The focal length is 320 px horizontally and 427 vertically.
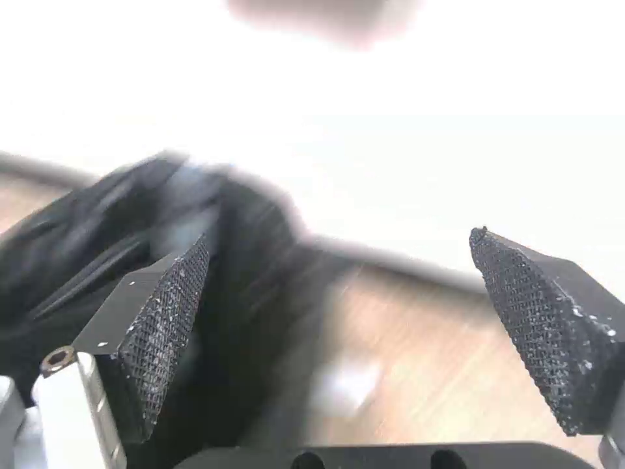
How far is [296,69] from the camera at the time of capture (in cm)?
47.8

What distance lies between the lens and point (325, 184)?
554 millimetres

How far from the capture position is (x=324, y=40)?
0.448 m

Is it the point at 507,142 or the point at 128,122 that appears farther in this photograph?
the point at 128,122

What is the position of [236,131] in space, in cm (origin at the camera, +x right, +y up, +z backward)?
(-13.7, 13.8, -55.6)

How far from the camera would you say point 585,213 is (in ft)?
1.464

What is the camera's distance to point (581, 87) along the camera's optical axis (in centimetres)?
38.4

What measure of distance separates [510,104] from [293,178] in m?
0.336

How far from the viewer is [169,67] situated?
53.7cm

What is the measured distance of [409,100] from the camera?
1.483 feet

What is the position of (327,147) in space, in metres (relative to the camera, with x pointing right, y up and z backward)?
(0.021, 0.109, -0.521)

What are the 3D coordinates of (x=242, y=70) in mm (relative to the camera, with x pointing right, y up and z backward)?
(-114, 198, -503)

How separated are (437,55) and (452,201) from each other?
172mm

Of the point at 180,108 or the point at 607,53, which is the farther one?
the point at 180,108

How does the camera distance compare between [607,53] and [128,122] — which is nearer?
[607,53]

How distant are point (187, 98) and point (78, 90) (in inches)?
9.86

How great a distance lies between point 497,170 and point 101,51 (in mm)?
681

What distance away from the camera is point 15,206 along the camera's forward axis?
745 millimetres

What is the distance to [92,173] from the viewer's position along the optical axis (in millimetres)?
714

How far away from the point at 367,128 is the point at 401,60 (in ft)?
0.286

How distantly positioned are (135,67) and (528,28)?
0.602 meters
